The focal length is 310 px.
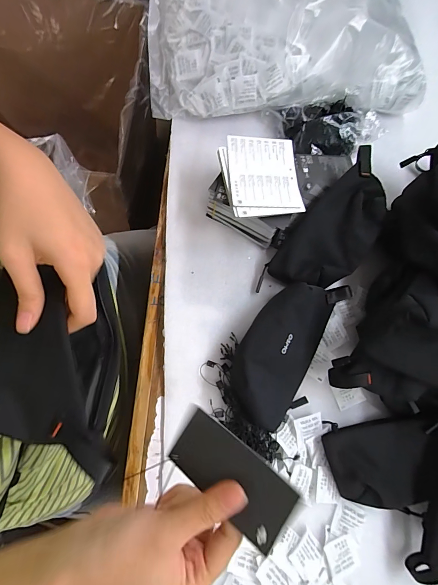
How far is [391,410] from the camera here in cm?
40.7

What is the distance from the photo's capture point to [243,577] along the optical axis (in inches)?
13.15

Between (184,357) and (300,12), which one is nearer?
(184,357)

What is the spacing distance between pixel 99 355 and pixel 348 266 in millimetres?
338

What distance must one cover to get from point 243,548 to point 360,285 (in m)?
0.369

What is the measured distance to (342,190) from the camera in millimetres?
432

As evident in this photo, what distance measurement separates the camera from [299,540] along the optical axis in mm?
354

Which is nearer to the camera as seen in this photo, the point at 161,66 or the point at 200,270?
the point at 200,270

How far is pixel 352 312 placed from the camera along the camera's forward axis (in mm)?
443

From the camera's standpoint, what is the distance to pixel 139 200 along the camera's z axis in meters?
0.782

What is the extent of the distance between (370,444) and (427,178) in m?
0.374

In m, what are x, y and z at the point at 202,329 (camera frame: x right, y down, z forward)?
(-0.021, 0.048, 0.399)

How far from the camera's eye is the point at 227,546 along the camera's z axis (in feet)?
0.661

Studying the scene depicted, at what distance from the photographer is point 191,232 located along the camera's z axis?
436 millimetres

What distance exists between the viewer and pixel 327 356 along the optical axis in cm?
42.1

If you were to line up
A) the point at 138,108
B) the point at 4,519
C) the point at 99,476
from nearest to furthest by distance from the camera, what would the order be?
the point at 99,476 < the point at 4,519 < the point at 138,108

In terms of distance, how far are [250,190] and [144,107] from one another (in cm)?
47.5

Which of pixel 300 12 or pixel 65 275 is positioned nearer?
pixel 65 275

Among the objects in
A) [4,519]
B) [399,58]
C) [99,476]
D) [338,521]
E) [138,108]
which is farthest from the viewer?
[138,108]

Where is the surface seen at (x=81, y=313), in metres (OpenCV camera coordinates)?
(-0.103, 0.016, 0.229)

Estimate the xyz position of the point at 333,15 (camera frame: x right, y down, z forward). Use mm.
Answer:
(174, -421, 465)

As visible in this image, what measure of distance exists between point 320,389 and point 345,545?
0.575ft

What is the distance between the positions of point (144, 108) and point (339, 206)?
0.527 meters
